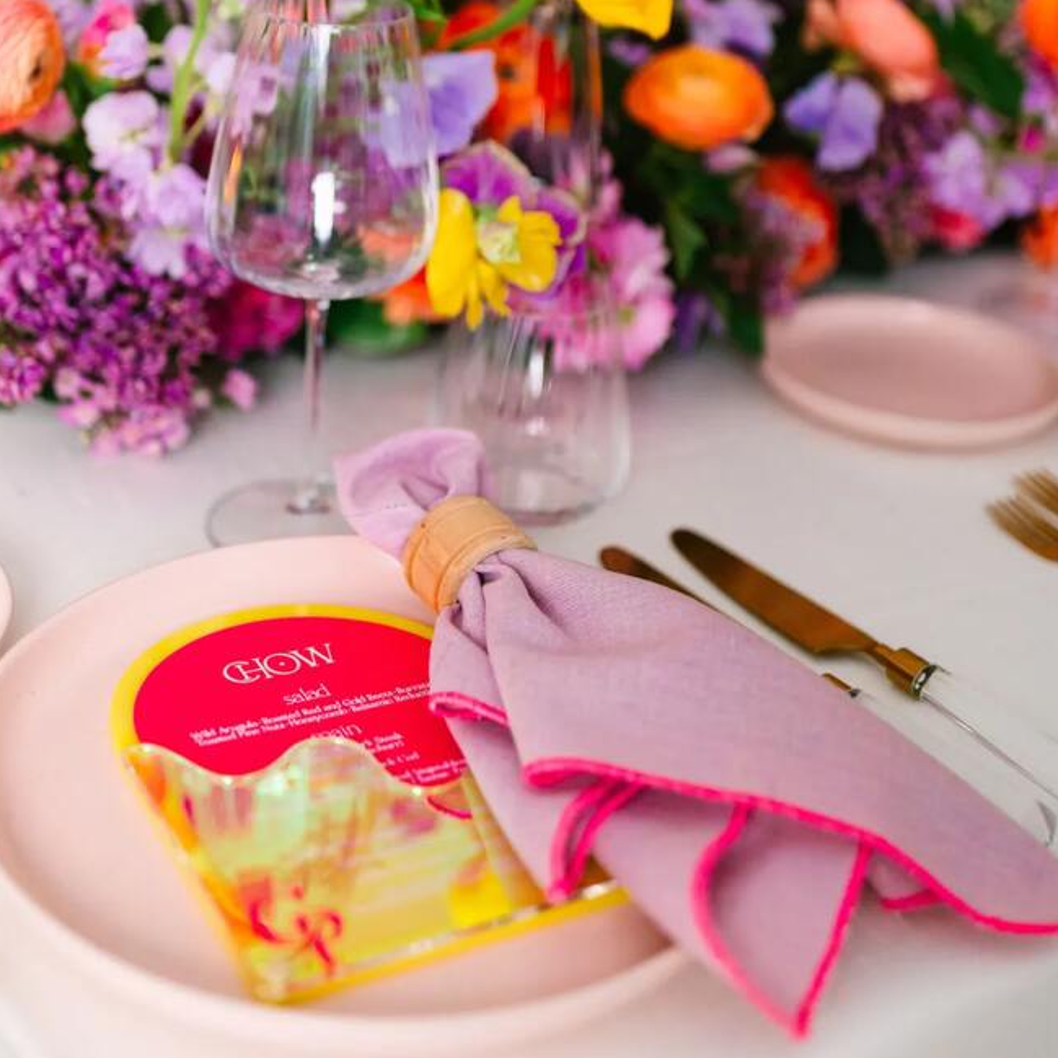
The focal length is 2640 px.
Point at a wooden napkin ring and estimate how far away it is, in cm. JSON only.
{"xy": [455, 546], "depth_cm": 91.2}
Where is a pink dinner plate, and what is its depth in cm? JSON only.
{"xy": [147, 894], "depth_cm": 80.2}
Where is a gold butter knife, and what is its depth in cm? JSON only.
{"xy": [913, 682], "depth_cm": 92.7}
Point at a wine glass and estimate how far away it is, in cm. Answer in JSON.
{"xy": [321, 189], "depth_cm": 93.5}
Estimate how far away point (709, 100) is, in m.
1.162
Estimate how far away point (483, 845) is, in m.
0.816
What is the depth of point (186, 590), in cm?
95.0
